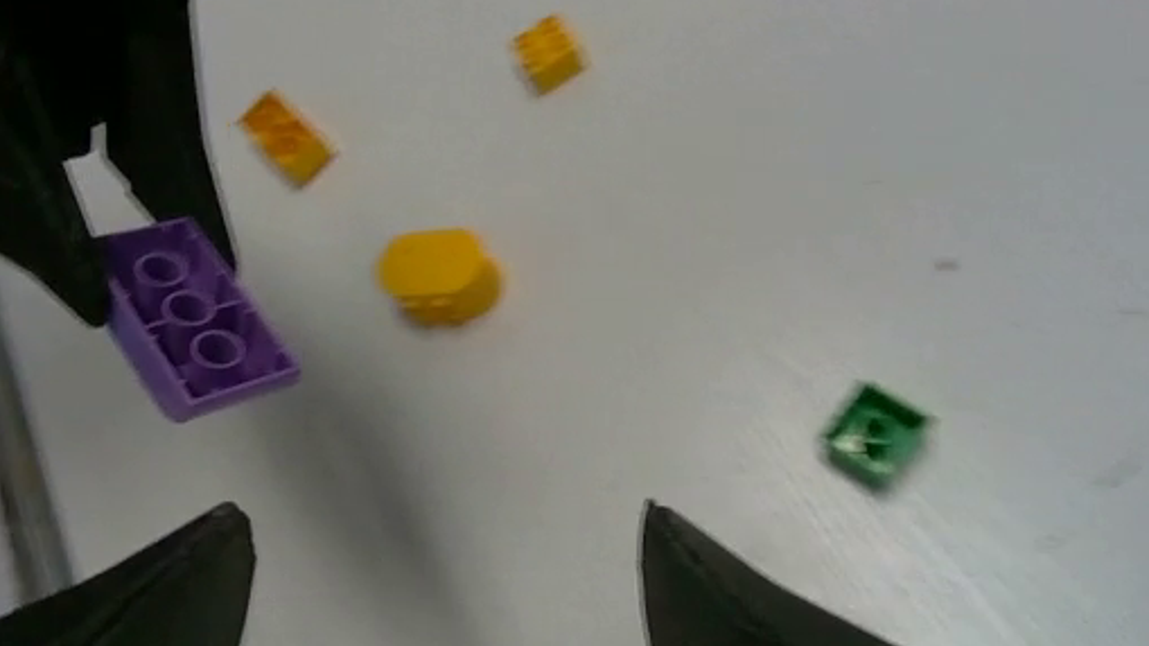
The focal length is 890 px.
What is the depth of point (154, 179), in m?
0.272
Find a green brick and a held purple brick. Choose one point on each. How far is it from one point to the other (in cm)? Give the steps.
Green brick: pixel (876, 434), depth ≈ 37.1 cm
Held purple brick: pixel (197, 321), depth ≈ 24.7 cm
Difference across the image ≈ 24.8 cm
Depth difference = 37.1 - 24.7 = 12.4 cm
Total distance = √(difference across the image² + depth difference²) = √(24.8² + 12.4²) = 27.7 cm
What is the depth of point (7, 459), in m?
0.592
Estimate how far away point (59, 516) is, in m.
0.557
